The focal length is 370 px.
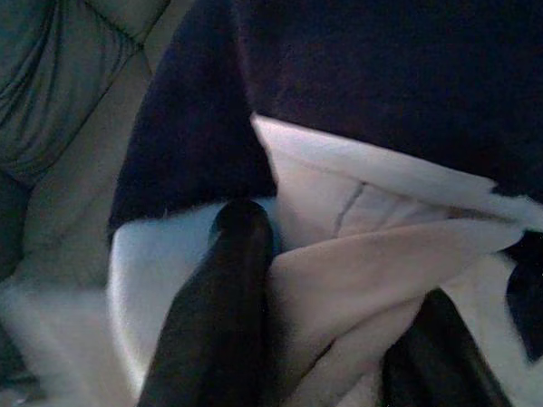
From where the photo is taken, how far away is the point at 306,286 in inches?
2.53

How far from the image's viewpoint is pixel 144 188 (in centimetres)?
10.4

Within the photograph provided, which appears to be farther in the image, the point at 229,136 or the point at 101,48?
the point at 101,48

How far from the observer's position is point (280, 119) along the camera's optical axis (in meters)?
0.07

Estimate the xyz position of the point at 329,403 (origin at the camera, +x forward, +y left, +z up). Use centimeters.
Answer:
(6.1, -1.0, -3.4)

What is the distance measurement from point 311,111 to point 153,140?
0.185ft

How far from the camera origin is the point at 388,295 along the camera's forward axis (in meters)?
0.06

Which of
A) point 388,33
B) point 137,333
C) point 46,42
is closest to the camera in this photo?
point 388,33

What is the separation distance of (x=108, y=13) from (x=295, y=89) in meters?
0.97

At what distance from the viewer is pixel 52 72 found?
0.84m

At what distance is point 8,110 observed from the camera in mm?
844

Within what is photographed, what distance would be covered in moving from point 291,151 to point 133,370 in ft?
0.21

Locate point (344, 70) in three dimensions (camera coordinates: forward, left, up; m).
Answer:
(0.061, -0.012, 0.022)

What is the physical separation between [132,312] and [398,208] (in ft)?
0.23

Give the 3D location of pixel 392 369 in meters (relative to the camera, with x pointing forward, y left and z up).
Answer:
(0.061, -0.020, -0.028)

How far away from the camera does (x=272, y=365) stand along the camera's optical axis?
0.202 feet

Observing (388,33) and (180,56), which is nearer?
(388,33)

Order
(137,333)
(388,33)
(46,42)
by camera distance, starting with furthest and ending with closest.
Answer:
1. (46,42)
2. (137,333)
3. (388,33)

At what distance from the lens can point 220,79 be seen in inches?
3.94

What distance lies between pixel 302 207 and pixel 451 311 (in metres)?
0.03

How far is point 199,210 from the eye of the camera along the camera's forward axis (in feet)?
0.33

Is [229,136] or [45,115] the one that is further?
[45,115]
